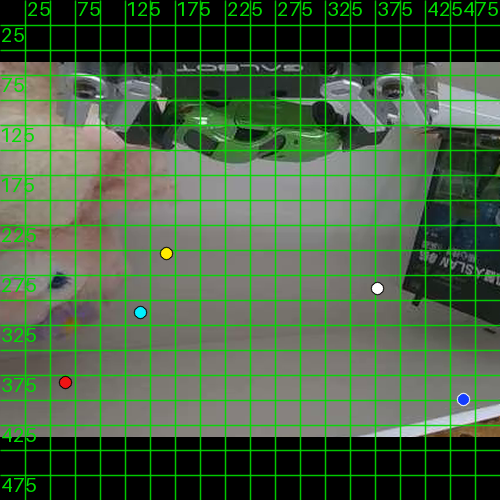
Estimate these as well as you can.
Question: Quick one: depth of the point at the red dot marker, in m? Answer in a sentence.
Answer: Looking through the camera, the point at the red dot marker is about 0.493 metres away.

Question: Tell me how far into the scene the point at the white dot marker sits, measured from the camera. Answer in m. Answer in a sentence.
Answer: The camera sees the point at the white dot marker at a depth of 0.738 metres.

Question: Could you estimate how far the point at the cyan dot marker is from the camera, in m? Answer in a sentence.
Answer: The camera depth at the point at the cyan dot marker is 0.579 metres.

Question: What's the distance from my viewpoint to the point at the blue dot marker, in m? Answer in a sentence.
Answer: Seen from the camera, the point at the blue dot marker lies at a depth of 0.546 metres.

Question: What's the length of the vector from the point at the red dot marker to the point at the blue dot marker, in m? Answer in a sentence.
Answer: Going straight from the point at the red dot marker to the point at the blue dot marker covers 0.457 metres.

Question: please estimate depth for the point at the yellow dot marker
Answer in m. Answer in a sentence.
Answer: From the lens, the point at the yellow dot marker is about 0.575 metres away.

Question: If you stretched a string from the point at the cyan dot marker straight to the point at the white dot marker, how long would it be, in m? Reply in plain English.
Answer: Straight-line distance, the point at the cyan dot marker to the point at the white dot marker: 0.376 metres.

